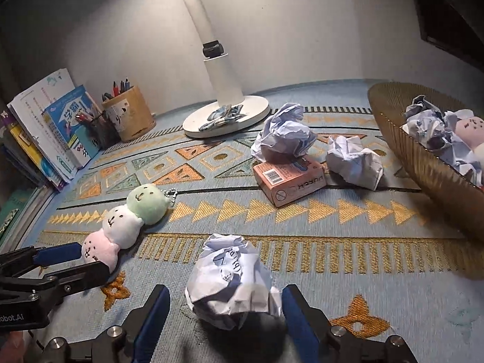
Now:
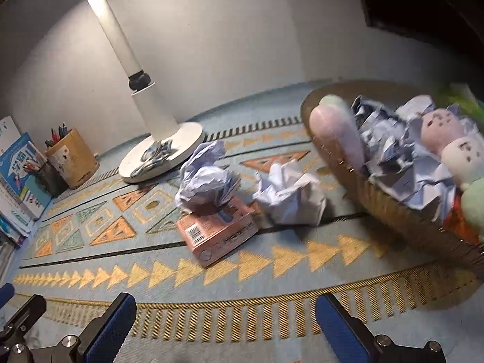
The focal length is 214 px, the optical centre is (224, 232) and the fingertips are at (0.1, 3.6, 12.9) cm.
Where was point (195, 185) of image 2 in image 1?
[283, 132]
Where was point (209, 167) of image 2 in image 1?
[294, 121]
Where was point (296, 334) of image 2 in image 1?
[358, 271]
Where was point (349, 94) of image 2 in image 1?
[404, 93]
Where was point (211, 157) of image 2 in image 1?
[292, 117]
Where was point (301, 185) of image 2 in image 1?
[365, 152]
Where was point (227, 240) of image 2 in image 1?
[301, 186]
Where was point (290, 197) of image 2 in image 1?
[357, 159]
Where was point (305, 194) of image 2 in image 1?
[367, 160]
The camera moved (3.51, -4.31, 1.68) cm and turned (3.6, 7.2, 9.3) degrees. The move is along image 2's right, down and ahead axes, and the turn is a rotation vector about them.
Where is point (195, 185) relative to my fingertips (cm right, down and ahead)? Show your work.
Match in image 1: (283, 132)
Lens distortion: too large to triangulate
Estimated depth ≈ 14.8 cm
Right of the camera ≈ -2.1 cm
Down from the camera ≈ -3.4 cm
From the fingertips = (right, down, depth) − fingertips = (-2.1, -3.4, 14.8) − (0.1, 3.6, 12.9) = (-2.2, -7.0, 1.9) cm
Between the fingers? no
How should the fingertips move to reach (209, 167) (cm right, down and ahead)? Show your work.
Match in image 1: (294, 121)
Lens distortion: too large to triangulate
Estimated depth ≈ 15.4 cm
Right of the camera ≈ -1.1 cm
Down from the camera ≈ -4.9 cm
From the fingertips = (right, down, depth) − fingertips = (-1.1, -4.9, 15.4) − (0.1, 3.6, 12.9) = (-1.2, -8.5, 2.5) cm
Between the fingers? no
